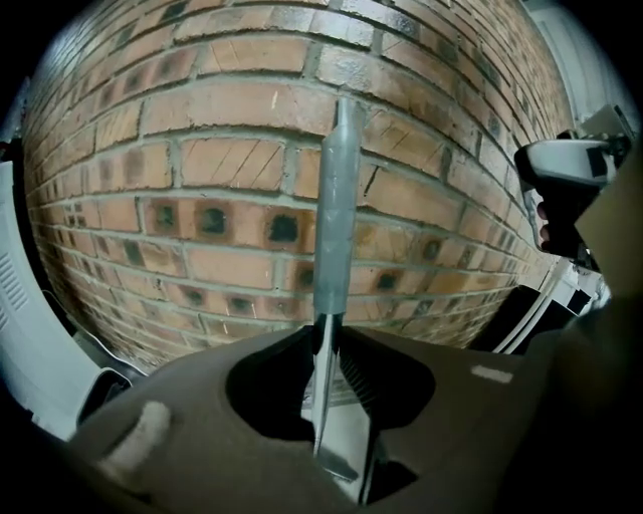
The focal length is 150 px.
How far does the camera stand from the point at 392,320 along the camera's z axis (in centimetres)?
25.6

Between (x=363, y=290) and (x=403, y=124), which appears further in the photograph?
(x=363, y=290)

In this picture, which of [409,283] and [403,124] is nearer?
[403,124]

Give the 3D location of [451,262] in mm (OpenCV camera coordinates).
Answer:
(219, 15, 217)

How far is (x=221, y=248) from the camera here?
0.497 feet

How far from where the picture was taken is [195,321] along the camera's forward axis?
0.194m

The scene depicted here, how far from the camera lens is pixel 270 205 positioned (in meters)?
0.141

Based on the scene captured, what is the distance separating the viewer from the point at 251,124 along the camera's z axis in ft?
0.345

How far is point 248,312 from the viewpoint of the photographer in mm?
197

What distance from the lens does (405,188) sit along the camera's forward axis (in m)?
0.152

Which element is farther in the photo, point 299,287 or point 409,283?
point 409,283

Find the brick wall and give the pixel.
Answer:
[222,111]

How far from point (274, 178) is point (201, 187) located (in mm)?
77

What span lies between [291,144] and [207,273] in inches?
6.92

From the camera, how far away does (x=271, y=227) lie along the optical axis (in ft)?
0.495

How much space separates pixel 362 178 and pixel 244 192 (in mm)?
117

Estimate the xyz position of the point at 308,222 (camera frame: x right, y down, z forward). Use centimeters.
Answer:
(-1.6, -3.3, 15.5)

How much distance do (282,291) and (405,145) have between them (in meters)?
0.224
